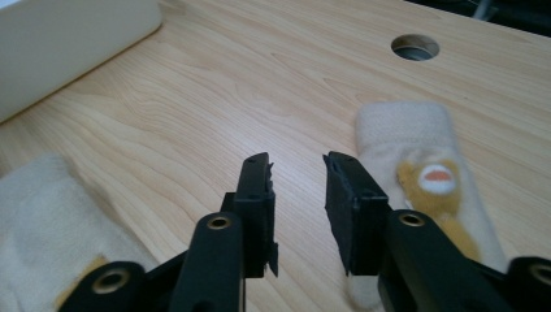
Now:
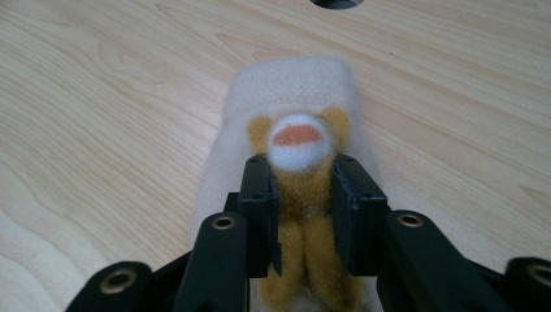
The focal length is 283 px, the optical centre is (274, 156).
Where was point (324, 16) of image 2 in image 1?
[407, 66]
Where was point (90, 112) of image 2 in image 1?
[240, 135]
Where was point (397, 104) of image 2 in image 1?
[474, 138]
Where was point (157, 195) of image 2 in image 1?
[303, 197]
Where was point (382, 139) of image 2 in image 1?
[465, 164]
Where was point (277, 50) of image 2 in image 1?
[373, 92]
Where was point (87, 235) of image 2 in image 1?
hidden
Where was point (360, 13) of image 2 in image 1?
[436, 64]
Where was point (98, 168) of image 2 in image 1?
hidden
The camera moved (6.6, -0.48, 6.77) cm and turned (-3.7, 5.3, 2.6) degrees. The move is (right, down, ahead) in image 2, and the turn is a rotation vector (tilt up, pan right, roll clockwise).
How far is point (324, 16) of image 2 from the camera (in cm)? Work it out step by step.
In image 1: (407, 66)
Lens distortion: small
Without the rotation = (407, 66) rotated by (3.7, -5.3, -2.6) degrees = (374, 44)
Shift in x = 374 - 324 = 50 px
Pixels from centre = 374 - 274 = 100 px
Depth = (focal length * move right - pixels from centre * move ahead) / shift = (283 * 6.6 - 100 * 6.77) / 50 = (1867.8 - 677) / 50 = 1190.8 / 50 = 23.8 cm
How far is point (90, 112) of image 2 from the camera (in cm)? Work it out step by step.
In image 1: (240, 135)
Lens distortion: small
Without the rotation = (240, 135) rotated by (3.7, -5.3, -2.6) degrees = (211, 118)
Shift in x = 211 - 90 = 121 px
Pixels from centre = 211 - 274 = -63 px
Depth = (focal length * move right - pixels from centre * move ahead) / shift = (283 * 6.6 - (-63) * 6.77) / 121 = (1867.8 - (-426.51)) / 121 = 2294.31 / 121 = 19.0 cm
